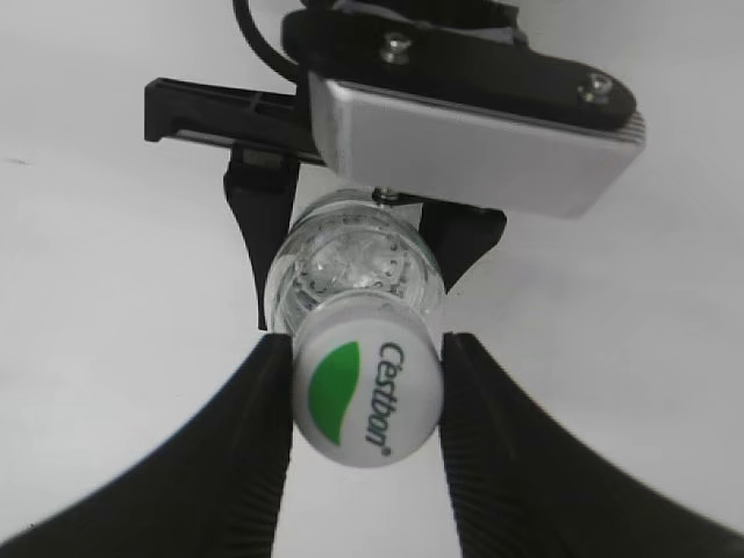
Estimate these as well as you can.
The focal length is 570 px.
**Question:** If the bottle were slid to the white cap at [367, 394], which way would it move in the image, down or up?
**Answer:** Down.

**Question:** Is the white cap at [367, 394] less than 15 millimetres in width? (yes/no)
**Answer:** No.

